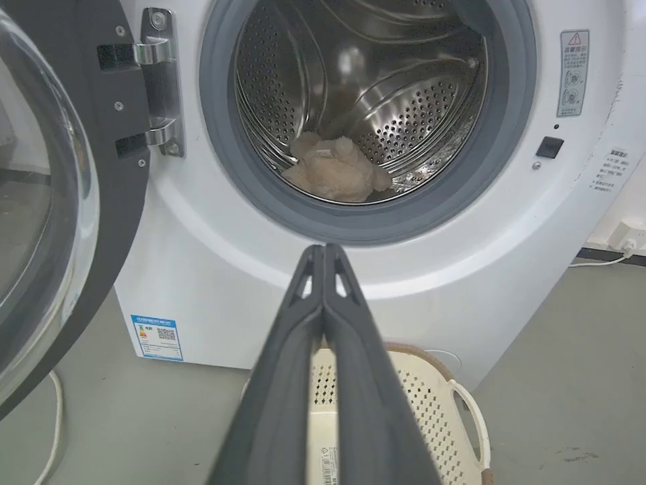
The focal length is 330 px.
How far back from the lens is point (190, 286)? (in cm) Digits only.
46
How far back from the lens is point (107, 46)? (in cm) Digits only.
25
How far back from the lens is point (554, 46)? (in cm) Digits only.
29
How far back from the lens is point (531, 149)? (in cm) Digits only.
35
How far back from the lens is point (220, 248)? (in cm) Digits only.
43
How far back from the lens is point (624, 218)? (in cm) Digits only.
97
